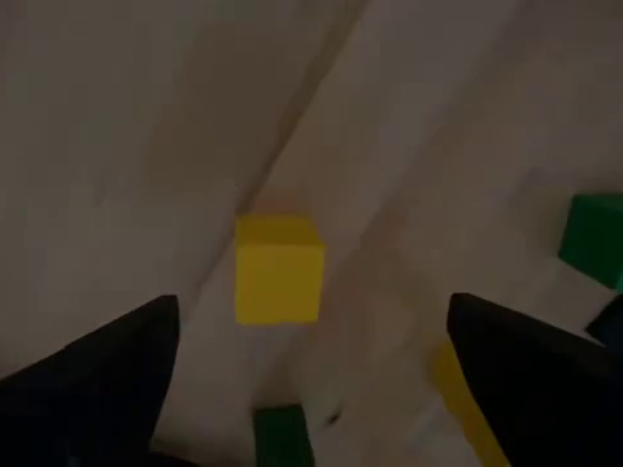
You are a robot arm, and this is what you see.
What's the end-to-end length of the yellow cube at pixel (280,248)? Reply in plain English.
close to 0.040 m

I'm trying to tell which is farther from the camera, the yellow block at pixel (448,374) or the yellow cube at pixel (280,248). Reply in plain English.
Probably the yellow block.

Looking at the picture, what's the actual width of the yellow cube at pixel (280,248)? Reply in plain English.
Maybe 0.028 m.

